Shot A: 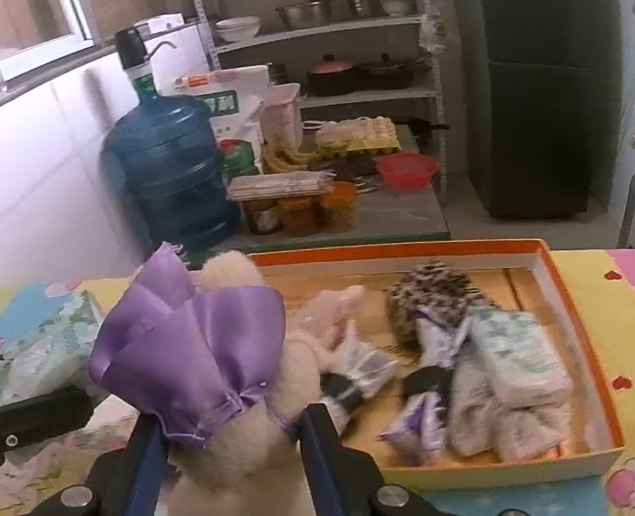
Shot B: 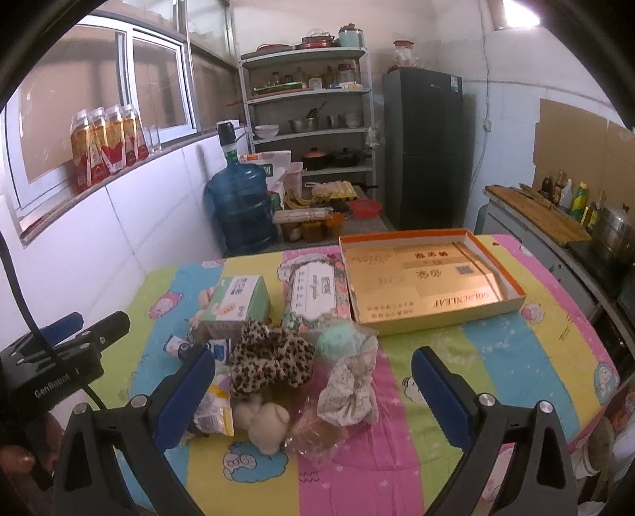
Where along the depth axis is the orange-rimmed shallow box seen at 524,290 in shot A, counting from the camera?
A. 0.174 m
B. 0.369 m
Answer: B. 0.369 m
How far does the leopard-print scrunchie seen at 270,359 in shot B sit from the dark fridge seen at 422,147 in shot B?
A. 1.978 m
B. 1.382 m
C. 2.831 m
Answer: A. 1.978 m
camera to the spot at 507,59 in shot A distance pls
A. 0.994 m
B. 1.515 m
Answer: B. 1.515 m
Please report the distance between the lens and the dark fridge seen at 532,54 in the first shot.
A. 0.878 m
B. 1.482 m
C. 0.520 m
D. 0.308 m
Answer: B. 1.482 m
